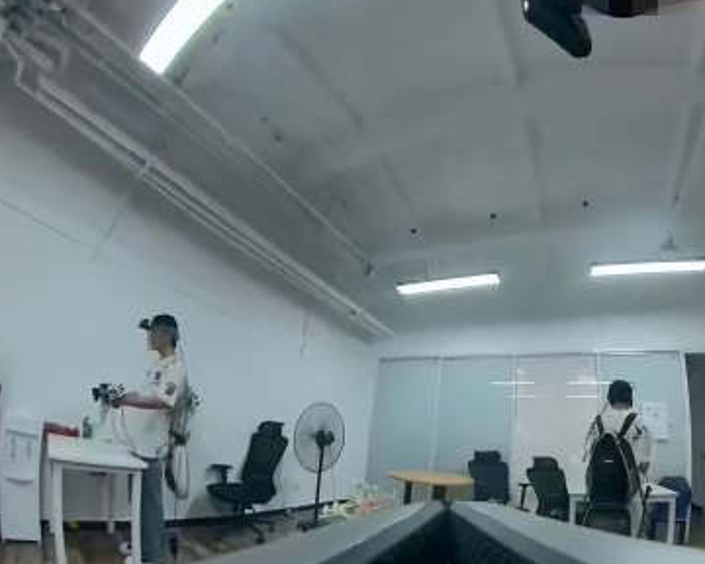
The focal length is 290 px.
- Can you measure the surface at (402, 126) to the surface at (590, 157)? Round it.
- approximately 6 feet
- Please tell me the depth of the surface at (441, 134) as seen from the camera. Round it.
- approximately 9 feet
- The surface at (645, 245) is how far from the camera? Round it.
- approximately 9 feet
